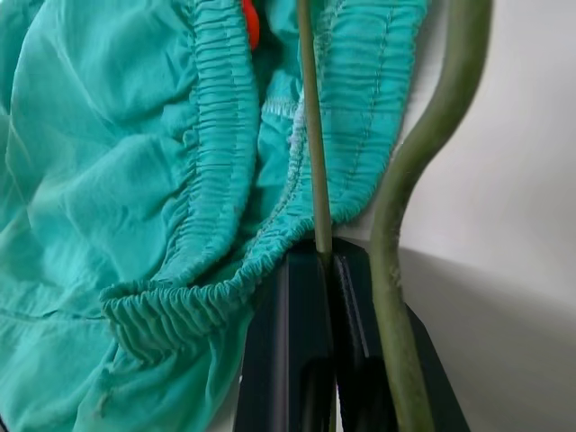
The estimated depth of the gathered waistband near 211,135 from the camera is 10.0cm.
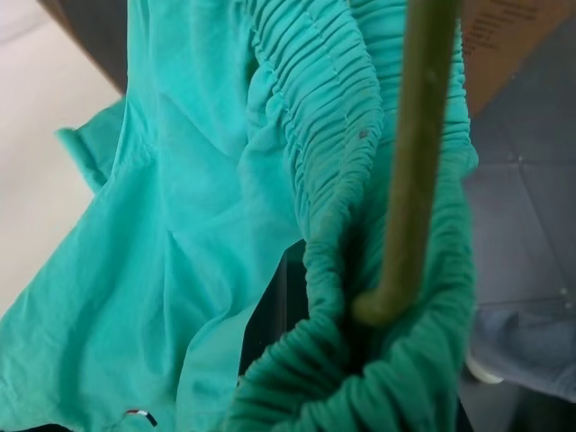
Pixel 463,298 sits 6.1cm from the camera.
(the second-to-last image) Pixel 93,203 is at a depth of 12.6cm.
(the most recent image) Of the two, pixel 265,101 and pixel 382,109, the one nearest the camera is pixel 382,109.
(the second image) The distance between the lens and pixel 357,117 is 7.3cm.
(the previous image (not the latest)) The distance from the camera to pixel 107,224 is 12.2cm.
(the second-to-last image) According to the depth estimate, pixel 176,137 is 11.8cm from the camera.
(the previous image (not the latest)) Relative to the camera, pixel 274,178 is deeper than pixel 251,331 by 4.2cm.
